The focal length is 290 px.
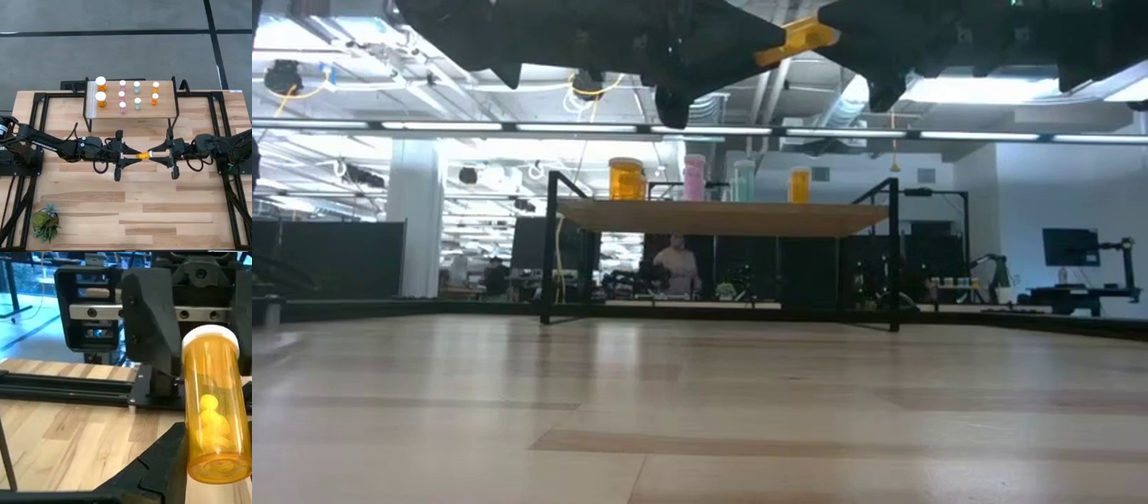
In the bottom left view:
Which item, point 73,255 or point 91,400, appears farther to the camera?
point 73,255

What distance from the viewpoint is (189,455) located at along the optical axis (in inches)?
3.61

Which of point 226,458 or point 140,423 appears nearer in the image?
point 226,458

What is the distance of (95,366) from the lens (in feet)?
2.339

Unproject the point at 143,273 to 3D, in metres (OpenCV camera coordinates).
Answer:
(0.011, -0.060, 0.167)

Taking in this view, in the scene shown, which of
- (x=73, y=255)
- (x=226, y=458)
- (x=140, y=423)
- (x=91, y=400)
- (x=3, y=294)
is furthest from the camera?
(x=3, y=294)

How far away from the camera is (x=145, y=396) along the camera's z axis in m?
0.536

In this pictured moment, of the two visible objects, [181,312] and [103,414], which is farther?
[103,414]

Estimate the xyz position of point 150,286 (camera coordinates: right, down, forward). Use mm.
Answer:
(14, -51, 163)

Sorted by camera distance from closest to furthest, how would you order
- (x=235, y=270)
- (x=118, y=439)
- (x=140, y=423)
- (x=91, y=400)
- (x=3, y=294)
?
(x=235, y=270) → (x=118, y=439) → (x=140, y=423) → (x=91, y=400) → (x=3, y=294)

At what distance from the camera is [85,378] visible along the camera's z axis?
61.9 cm

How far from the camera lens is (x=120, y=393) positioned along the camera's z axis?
56.1 centimetres

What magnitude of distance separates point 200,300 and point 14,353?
2.963 m

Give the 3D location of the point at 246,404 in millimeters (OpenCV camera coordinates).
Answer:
(228, 50, 509)

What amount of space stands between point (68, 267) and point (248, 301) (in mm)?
113

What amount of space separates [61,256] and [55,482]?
3923mm

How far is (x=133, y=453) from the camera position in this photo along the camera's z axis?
0.426 meters

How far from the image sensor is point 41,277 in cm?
399.2

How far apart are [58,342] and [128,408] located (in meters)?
2.791

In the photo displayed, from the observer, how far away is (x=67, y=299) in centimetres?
19.8

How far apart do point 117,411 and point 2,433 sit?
0.748 ft

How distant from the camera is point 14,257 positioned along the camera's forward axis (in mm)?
3977

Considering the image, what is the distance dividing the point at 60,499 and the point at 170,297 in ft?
0.453
